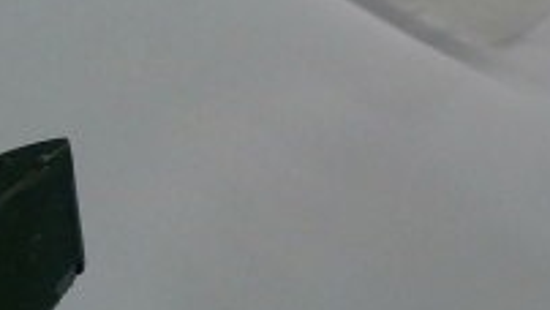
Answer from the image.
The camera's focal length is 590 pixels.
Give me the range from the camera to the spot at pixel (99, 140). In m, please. 0.293 metres.
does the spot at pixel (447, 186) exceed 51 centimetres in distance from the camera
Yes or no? No.
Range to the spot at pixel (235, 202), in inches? 10.5 inches.
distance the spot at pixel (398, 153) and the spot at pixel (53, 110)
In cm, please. 17.5 centimetres.
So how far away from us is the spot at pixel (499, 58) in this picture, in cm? 32.3 centimetres.
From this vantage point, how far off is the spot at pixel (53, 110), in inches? 12.1 inches.
